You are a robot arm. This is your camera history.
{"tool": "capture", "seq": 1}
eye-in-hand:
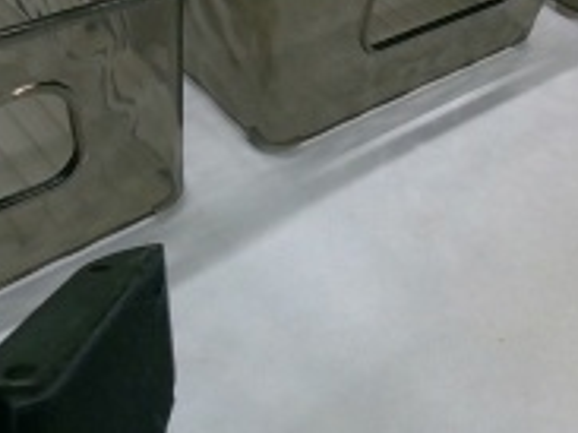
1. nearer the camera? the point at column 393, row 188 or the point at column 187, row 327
The point at column 187, row 327 is the nearer one.
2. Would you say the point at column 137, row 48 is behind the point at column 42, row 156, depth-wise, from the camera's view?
no
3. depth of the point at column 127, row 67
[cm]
Approximately 16.8 cm.
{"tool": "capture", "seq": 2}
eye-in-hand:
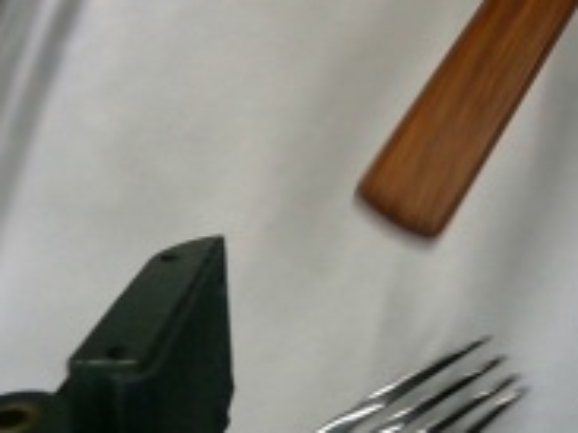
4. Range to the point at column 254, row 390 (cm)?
Roughly 17.2 cm from the viewpoint.
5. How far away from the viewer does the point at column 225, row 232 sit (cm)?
Maybe 18.4 cm.
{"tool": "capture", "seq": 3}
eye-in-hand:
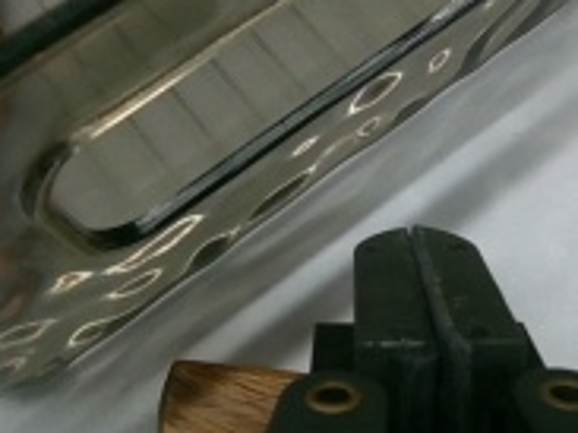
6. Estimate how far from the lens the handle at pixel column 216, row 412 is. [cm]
11.5 cm from the camera.
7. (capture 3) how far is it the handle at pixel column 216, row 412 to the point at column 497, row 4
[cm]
I get 8.4 cm.
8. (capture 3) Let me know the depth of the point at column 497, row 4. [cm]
Looks like 11.5 cm.
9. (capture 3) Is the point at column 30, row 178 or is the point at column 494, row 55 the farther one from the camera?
The point at column 494, row 55.
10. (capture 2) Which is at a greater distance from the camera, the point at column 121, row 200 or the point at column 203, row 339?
The point at column 121, row 200 is more distant.
